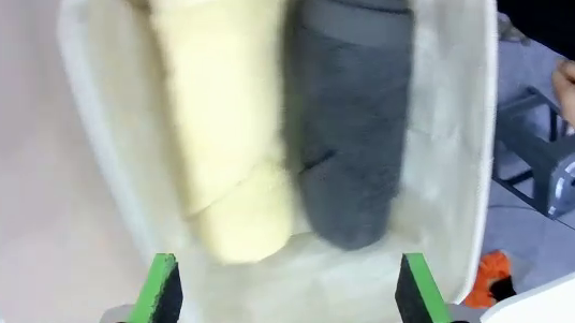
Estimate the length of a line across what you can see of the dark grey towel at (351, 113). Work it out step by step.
Actual span ≈ 7.0 cm
Edge pixels: (301, 111), (405, 117)
Span in the image = √((405 − 301)² + (117 − 111)²) = 104 px
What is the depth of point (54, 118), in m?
0.284
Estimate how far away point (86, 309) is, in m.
0.391
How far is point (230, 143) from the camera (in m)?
0.239
